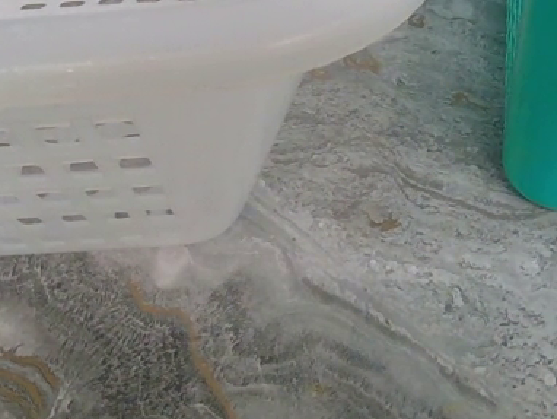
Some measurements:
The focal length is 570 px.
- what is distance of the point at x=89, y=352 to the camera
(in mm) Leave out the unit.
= 153
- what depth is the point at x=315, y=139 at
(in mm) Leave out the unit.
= 195
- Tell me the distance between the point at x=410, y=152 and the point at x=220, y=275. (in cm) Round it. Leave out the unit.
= 8
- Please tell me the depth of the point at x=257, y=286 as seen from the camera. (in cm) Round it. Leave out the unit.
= 16
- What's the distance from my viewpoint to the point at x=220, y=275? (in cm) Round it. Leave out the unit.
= 17
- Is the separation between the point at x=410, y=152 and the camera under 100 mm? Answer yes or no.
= no
